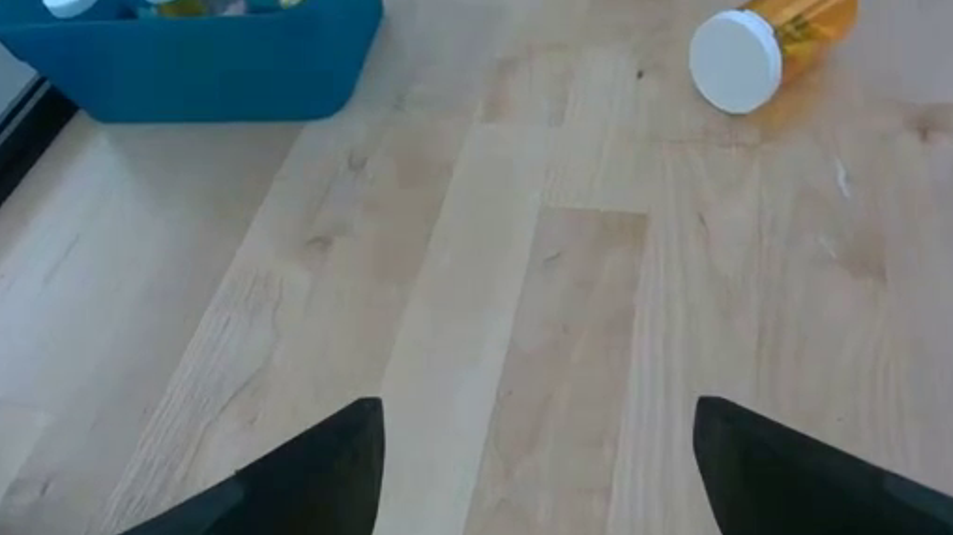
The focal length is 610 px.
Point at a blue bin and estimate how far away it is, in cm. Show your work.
Position in the image: (251, 66)
Edges: (10, 50), (367, 50)
Span in pixels = 367 - 10 = 357 px
True span: about 18.3 cm
Distance = focal length * true span / span in pixels = 610 * 18.3 / 357 = 31.3 cm
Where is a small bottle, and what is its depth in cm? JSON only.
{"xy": [759, 43], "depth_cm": 25.4}
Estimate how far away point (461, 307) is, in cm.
25.4
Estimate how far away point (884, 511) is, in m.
0.064
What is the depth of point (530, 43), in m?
0.336
